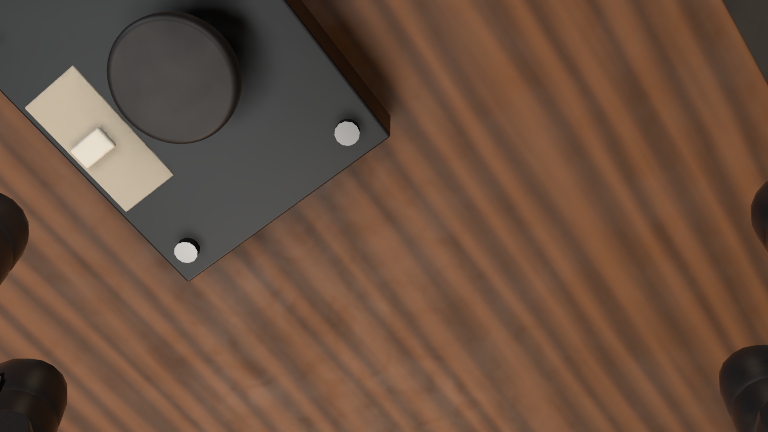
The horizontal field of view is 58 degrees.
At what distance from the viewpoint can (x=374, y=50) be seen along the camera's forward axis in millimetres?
469

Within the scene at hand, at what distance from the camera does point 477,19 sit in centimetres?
46.0

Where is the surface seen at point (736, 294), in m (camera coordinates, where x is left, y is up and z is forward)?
(-0.274, -0.061, 0.540)

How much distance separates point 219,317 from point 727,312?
0.402 meters

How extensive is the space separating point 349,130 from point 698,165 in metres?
0.255

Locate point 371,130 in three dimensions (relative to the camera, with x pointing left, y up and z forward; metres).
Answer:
(0.008, 0.055, 0.444)

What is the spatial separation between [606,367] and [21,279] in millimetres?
472

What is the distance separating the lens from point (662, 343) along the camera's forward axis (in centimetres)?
55.9

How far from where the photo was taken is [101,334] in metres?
0.563

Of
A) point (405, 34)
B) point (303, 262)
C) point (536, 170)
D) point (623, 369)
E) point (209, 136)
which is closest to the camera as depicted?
point (209, 136)

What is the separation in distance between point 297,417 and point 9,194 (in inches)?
11.34

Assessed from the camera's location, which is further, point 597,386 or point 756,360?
point 597,386

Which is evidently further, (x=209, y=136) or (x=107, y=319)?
(x=107, y=319)

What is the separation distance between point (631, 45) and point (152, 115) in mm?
311

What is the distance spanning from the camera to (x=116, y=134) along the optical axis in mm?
447

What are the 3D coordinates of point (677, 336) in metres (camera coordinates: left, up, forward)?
(-0.235, -0.096, 0.556)

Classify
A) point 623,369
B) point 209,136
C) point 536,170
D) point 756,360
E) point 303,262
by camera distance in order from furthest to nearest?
point 623,369
point 303,262
point 536,170
point 209,136
point 756,360

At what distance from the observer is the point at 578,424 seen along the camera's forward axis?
0.593 meters

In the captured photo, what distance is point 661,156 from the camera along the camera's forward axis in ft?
1.627

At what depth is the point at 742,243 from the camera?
523mm

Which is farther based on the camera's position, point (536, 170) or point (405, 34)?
point (536, 170)

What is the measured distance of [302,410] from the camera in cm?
59.1
